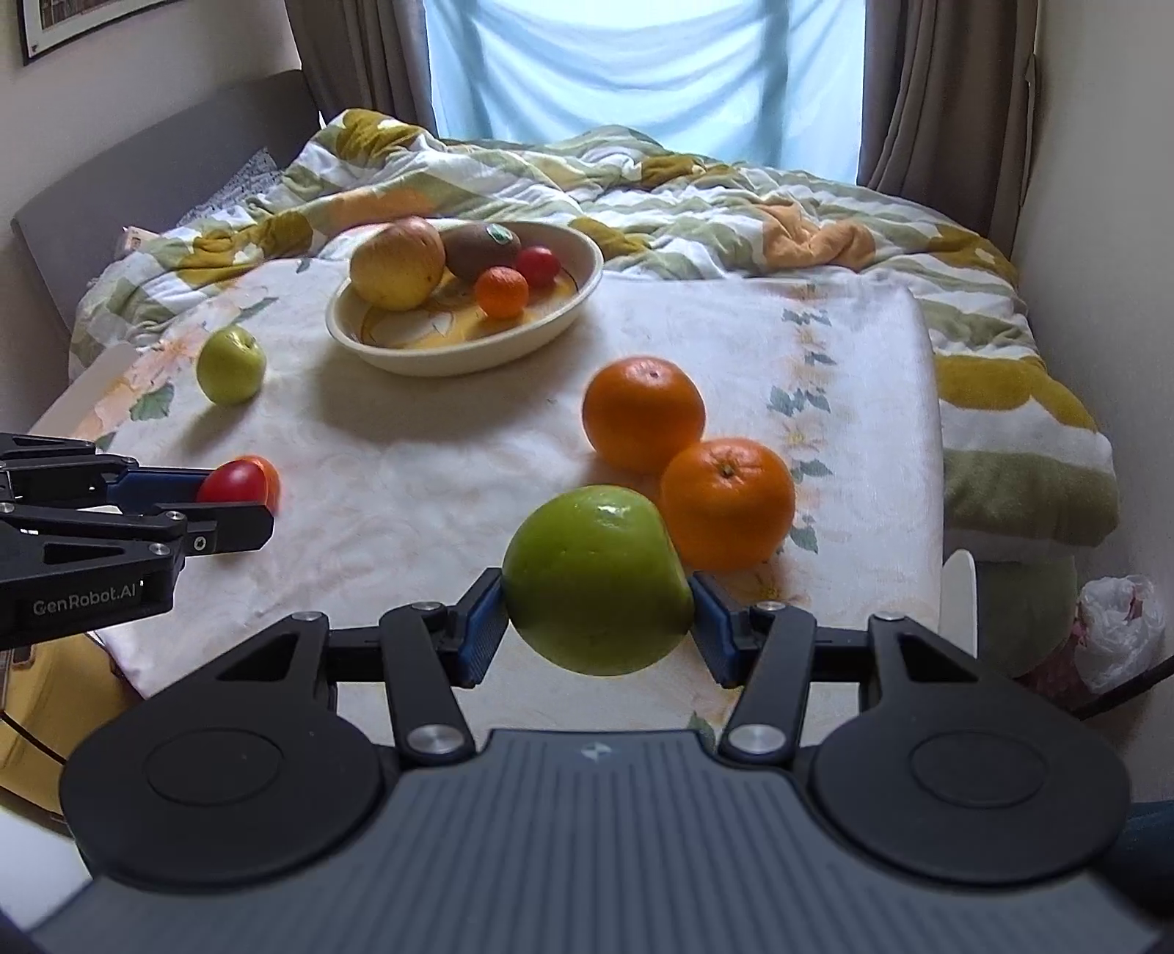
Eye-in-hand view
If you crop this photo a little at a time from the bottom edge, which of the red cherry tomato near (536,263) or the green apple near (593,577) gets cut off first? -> the green apple
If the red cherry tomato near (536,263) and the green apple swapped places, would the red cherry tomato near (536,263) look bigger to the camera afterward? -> yes
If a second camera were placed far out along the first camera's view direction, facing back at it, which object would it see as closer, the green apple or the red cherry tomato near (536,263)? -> the red cherry tomato
